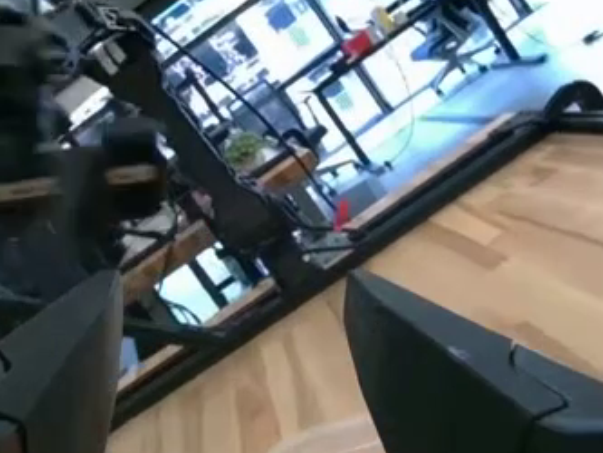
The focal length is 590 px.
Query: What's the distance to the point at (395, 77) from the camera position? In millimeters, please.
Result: Roughly 4316 mm
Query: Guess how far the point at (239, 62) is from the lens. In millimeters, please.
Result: Roughly 4219 mm
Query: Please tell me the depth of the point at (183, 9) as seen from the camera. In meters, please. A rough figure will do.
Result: Roughly 4.12 m
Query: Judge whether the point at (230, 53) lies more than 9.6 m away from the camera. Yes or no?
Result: No
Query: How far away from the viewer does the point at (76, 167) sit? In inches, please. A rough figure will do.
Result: Roughly 12 in
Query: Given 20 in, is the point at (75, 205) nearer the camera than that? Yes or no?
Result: Yes
